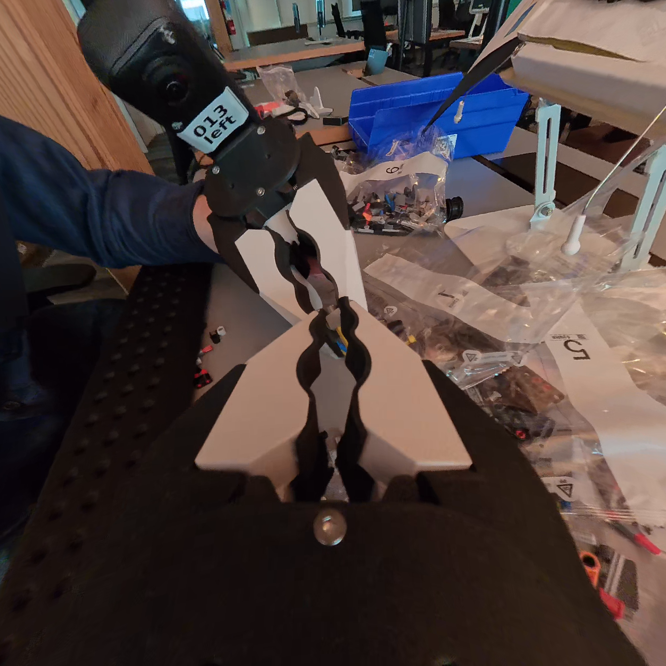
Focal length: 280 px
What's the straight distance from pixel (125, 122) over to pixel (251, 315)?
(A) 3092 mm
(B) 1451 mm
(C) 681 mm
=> (C)
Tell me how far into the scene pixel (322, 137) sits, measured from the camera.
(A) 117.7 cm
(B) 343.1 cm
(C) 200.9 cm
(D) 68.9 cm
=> (D)
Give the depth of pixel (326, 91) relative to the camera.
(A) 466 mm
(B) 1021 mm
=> (B)
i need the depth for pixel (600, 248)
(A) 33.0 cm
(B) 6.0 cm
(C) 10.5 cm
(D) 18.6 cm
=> (A)
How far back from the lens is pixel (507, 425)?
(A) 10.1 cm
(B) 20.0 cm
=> (B)
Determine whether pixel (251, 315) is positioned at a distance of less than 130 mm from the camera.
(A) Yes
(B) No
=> (B)
